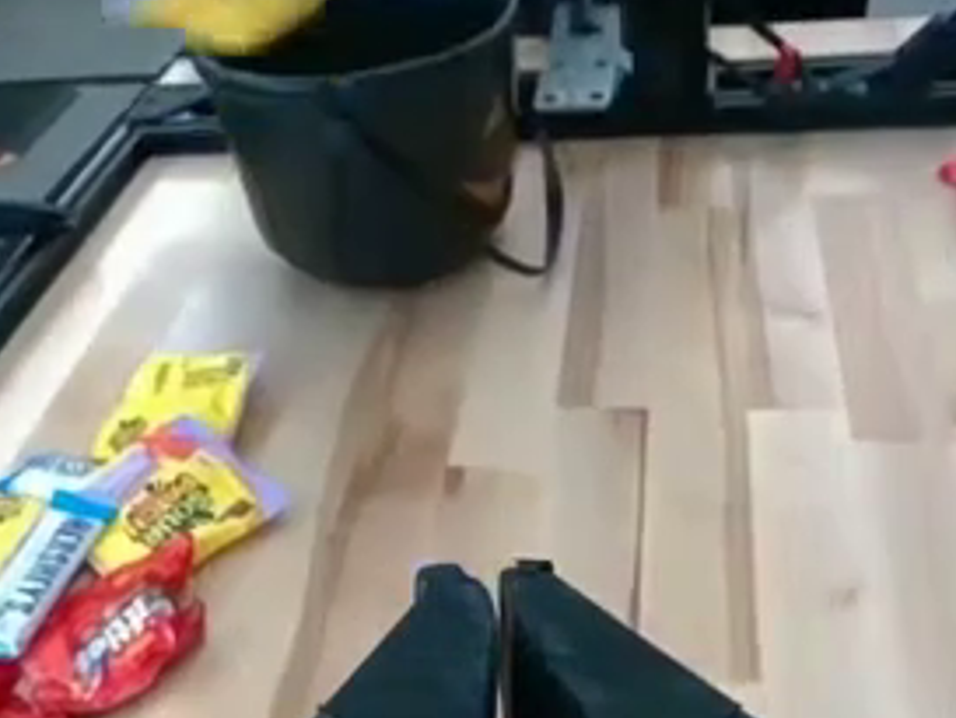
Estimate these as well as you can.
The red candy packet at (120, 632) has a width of 0.07 metres.
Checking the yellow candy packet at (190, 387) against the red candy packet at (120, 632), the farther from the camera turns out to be the yellow candy packet.
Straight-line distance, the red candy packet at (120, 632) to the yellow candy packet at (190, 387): 0.16 metres.
